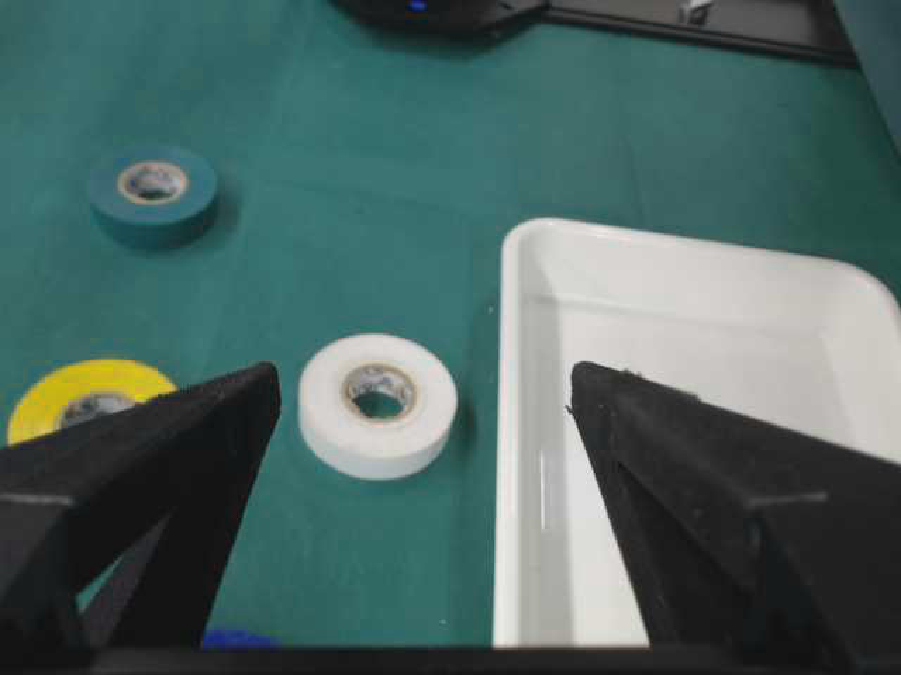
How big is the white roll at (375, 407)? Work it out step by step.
True size ~ 7.4 cm
Endpoints: (299, 407), (455, 407)
Apparent size = 455 - 299 = 156 px
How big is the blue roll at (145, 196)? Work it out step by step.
True size ~ 6.8 cm
Endpoints: (89, 196), (216, 196)
Apparent size = 216 - 89 = 127 px
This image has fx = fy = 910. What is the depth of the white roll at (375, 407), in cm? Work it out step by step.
Distance from the camera = focal length * true size / apparent size = 910 * 7.4 / 156 = 43.2 cm
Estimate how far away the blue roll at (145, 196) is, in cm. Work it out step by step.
Distance from the camera = focal length * true size / apparent size = 910 * 6.8 / 127 = 48.7 cm
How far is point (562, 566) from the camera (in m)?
0.41
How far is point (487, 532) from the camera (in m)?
0.42
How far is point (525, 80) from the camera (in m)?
0.69
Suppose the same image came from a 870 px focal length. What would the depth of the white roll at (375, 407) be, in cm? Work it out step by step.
Distance from the camera = focal length * true size / apparent size = 870 * 7.4 / 156 = 41.3 cm
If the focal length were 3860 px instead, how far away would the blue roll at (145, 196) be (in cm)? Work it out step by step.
Distance from the camera = focal length * true size / apparent size = 3860 * 6.8 / 127 = 206.7 cm
